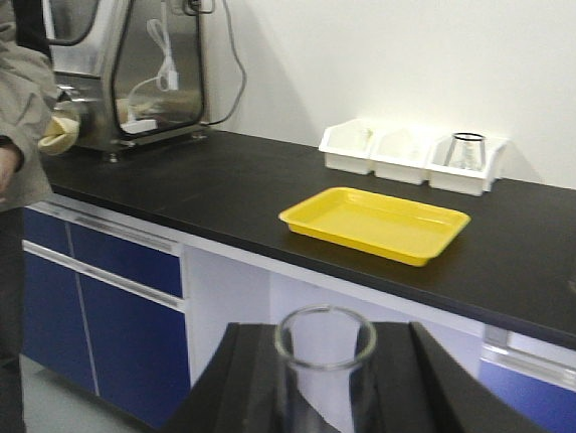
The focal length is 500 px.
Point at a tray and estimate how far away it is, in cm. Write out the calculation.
Location: (396, 229)
Endpoints: (294, 205), (449, 241)
Apparent size = √((449 − 294)² + (241 − 205)²) = 159 px
True size ≈ 34.1 cm
Distance = focal length × true size / apparent size = 500 × 34.1 / 159 = 107.2 cm
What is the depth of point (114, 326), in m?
1.392
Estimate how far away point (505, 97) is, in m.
1.385
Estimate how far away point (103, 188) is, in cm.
124.1
